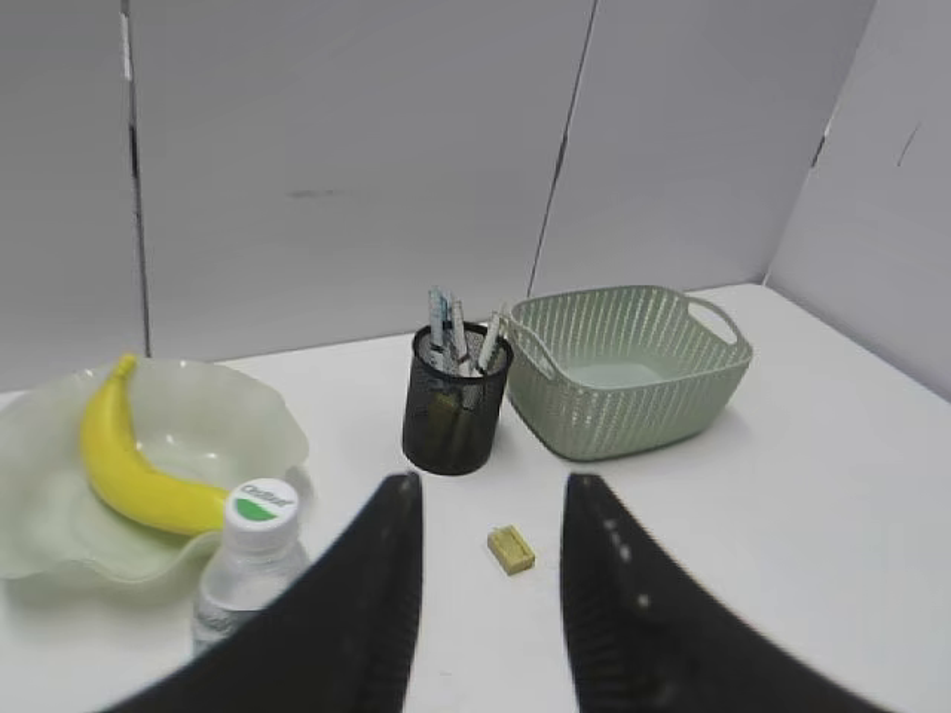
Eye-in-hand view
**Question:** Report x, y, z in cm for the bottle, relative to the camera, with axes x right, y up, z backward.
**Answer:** (-9.2, -9.7, -31.2)

